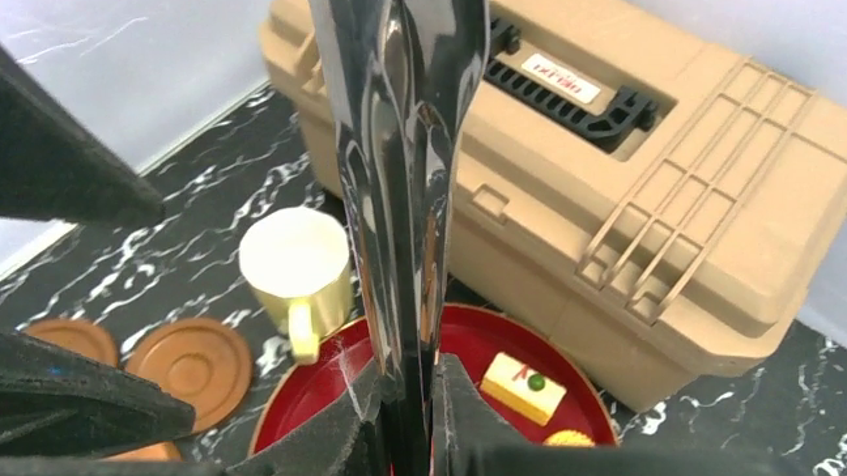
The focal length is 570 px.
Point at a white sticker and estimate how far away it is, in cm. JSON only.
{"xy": [540, 66], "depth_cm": 42.6}
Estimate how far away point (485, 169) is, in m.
0.39
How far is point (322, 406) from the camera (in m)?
0.49
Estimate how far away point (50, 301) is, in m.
0.53
